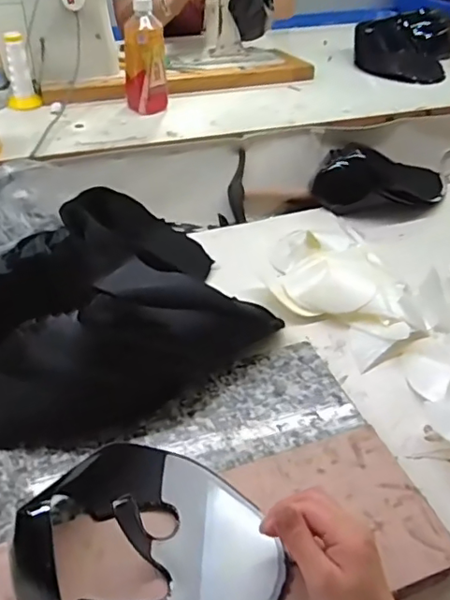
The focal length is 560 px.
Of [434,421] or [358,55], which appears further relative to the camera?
[358,55]

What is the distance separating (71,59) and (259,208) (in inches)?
17.16

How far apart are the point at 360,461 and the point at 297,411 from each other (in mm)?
81

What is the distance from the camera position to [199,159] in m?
0.92

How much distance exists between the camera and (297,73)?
1117 mm

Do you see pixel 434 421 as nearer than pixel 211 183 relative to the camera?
Yes

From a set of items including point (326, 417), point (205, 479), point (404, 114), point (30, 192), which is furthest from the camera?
point (404, 114)

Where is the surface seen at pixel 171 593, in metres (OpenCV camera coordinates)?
(-0.043, 0.235, 0.455)

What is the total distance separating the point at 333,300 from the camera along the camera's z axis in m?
0.75

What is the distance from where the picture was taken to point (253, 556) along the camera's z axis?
0.48 m

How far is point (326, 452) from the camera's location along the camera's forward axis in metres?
0.57

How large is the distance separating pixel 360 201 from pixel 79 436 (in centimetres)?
60.0

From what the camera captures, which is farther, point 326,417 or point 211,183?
point 211,183

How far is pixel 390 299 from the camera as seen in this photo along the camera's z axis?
0.78 meters

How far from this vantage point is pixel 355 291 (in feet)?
2.44

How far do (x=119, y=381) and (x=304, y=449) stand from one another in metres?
0.20

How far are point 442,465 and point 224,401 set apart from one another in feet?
0.78

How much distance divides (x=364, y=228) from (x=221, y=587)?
0.62m

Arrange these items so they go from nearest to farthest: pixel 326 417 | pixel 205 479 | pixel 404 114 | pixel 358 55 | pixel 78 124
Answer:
pixel 205 479 < pixel 326 417 < pixel 78 124 < pixel 404 114 < pixel 358 55

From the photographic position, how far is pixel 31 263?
64.3 centimetres

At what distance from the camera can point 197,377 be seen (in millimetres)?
629

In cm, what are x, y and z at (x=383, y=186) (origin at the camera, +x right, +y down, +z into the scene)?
(26.6, -19.2, 94.4)

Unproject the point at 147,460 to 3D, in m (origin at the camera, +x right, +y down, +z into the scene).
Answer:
(-0.073, 0.148, 0.523)
